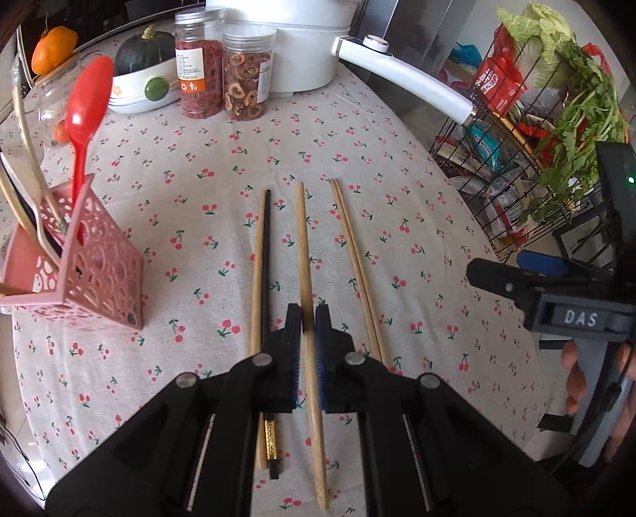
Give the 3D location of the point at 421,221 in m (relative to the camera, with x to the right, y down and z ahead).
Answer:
(0.126, -0.032, 0.248)

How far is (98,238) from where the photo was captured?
4.18 inches

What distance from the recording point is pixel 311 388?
0.116m

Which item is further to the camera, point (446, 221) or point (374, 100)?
point (374, 100)

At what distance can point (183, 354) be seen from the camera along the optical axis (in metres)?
0.151

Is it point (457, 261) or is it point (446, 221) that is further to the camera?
point (446, 221)

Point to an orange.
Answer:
(53, 48)

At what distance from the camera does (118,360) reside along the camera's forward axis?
0.134 meters

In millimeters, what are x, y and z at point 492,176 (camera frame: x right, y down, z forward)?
(332, -131, 330)

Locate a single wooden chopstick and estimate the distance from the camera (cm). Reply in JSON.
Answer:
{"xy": [304, 246], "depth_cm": 14.8}

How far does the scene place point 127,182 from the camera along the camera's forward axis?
20.1cm

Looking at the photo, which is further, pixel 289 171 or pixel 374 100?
pixel 374 100

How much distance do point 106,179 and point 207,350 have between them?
0.716 ft

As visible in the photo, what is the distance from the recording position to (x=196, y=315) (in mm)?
166

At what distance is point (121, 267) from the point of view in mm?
137

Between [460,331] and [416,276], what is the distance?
0.240 feet

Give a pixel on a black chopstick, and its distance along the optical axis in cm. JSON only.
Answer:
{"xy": [266, 254], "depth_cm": 19.6}

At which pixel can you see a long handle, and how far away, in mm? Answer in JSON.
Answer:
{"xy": [401, 75], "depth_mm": 239}

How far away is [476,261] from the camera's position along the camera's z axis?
0.420ft

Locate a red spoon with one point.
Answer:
[86, 115]

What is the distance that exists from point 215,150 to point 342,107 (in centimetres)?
20.2

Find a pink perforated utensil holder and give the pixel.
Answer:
(87, 274)

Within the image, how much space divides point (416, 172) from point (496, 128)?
0.664ft
